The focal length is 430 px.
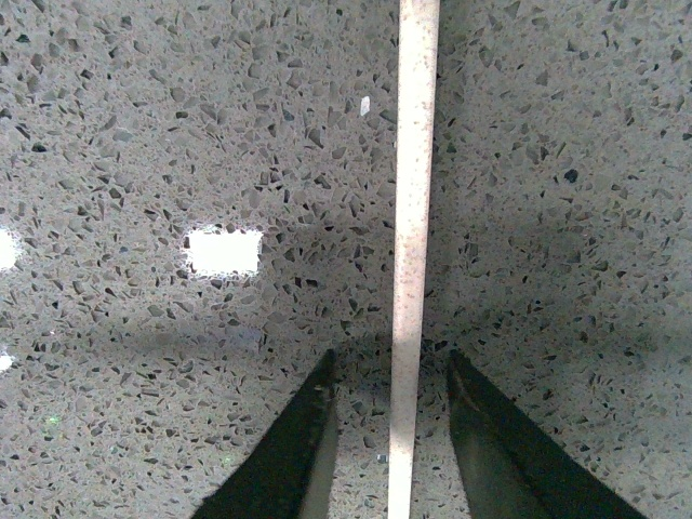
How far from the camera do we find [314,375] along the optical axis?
0.088 m

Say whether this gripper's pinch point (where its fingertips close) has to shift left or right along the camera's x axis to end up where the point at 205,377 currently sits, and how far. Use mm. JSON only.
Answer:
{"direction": "left", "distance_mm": 42}

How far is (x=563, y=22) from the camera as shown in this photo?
0.265 feet

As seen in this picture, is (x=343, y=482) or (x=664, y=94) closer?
(x=664, y=94)

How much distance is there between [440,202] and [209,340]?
0.201 feet

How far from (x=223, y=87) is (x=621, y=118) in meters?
0.080

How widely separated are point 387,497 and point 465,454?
38 millimetres

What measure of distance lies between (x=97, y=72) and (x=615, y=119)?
0.103 metres

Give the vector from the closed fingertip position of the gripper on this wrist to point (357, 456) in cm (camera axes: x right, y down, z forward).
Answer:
(-0.5, 2.7, 0.9)

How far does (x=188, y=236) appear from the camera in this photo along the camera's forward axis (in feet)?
0.306

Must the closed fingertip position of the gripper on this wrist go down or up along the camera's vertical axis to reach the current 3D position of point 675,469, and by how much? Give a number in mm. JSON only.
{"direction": "down", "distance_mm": 31}

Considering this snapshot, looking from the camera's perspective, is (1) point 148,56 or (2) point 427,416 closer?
(1) point 148,56

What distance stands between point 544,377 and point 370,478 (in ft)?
0.167

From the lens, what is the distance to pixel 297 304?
0.320 feet

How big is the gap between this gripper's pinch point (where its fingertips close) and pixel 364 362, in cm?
0.4

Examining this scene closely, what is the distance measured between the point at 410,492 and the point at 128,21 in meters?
0.122

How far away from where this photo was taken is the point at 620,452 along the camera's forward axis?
110 millimetres

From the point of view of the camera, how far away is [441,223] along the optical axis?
92mm

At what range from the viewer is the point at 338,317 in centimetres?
9.8

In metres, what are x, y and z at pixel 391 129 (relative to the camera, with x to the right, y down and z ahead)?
(0.009, -0.027, 0.086)

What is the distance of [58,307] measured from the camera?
0.098 meters

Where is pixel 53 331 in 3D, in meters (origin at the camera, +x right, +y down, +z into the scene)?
(-0.069, 0.016, 0.100)

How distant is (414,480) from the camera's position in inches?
4.40

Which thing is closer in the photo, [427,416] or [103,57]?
[103,57]

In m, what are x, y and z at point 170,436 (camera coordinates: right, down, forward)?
(-0.045, 0.044, 0.109)
